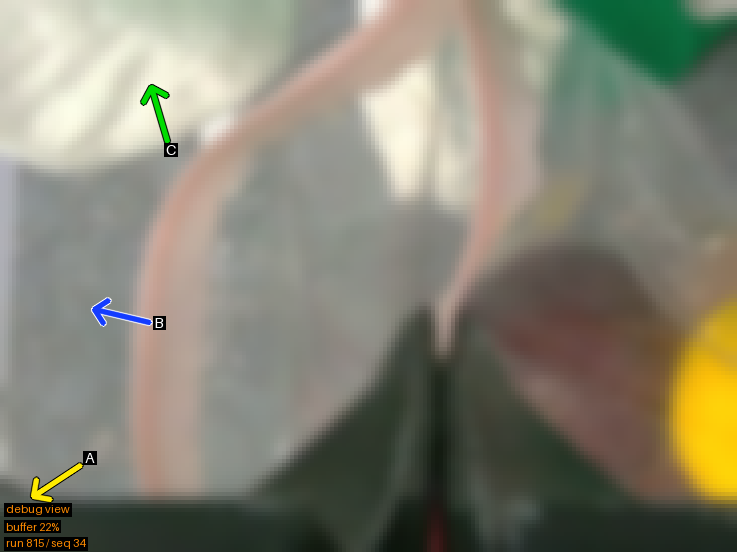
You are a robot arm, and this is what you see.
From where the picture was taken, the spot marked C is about 24.8 centimetres away.
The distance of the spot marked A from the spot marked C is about 58.5 centimetres.
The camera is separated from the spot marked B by 68.8 centimetres.
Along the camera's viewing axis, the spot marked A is 74.8 centimetres out.
